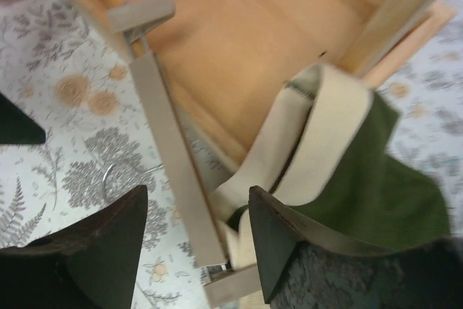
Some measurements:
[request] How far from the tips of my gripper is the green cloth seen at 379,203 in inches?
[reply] About 7.4 in.
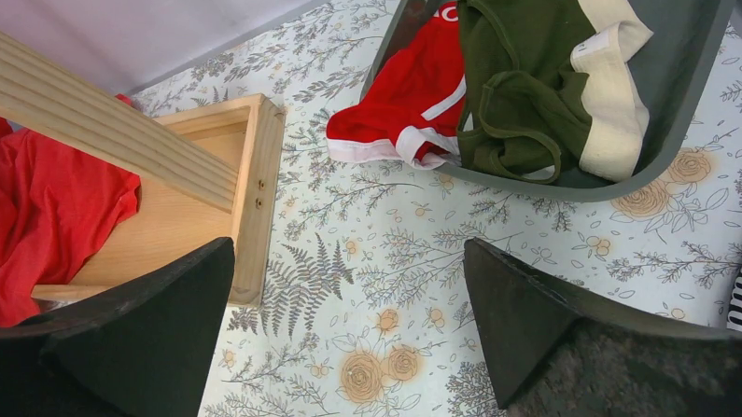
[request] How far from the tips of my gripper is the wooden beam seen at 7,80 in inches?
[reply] About 10.4 in.
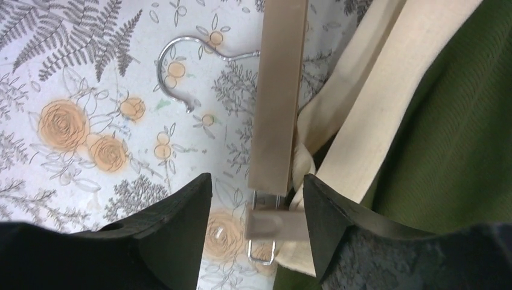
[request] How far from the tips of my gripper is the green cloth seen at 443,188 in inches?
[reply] About 4.8 in.
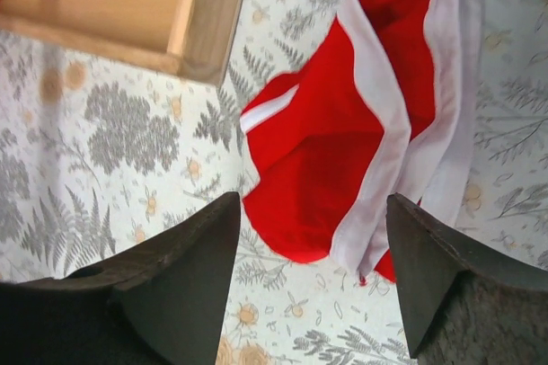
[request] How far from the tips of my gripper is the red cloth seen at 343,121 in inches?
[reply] About 2.5 in.
